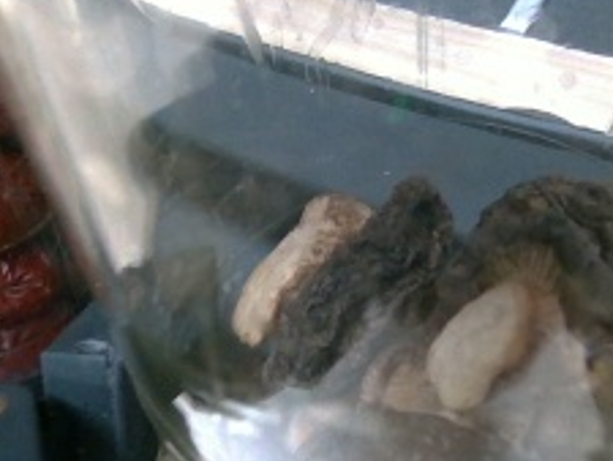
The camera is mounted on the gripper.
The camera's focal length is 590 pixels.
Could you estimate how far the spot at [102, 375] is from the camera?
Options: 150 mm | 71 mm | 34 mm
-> 71 mm
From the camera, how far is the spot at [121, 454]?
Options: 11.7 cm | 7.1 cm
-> 7.1 cm
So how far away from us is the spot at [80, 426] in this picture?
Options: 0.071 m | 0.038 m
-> 0.071 m
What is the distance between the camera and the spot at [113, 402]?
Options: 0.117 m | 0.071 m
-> 0.071 m
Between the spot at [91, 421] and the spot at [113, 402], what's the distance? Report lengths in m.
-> 0.004 m
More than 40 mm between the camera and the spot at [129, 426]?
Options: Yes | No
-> Yes
